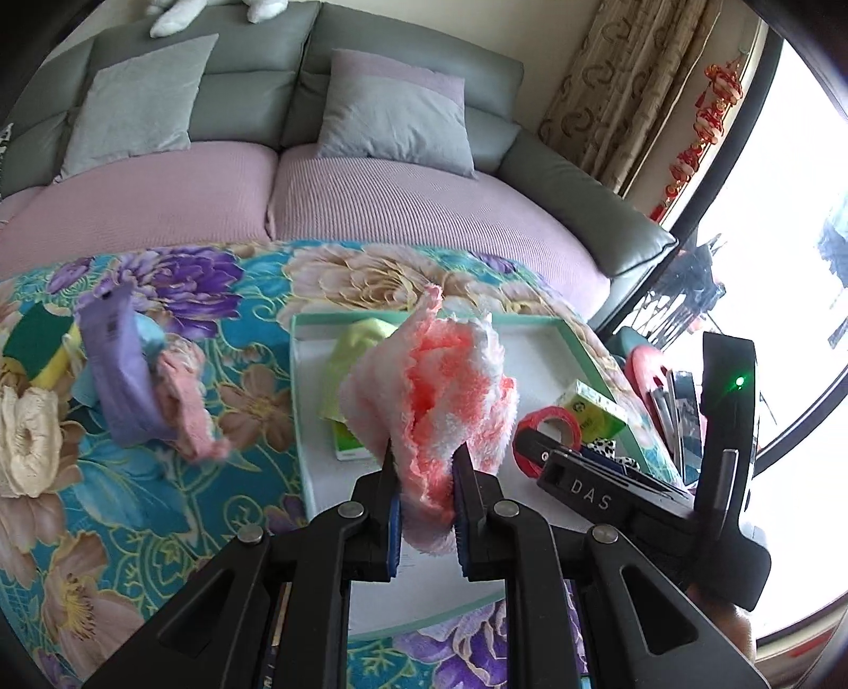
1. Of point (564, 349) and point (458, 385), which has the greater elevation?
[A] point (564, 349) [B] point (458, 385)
B
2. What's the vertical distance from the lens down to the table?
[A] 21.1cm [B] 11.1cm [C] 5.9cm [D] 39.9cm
A
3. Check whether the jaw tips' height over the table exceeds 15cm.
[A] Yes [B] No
B
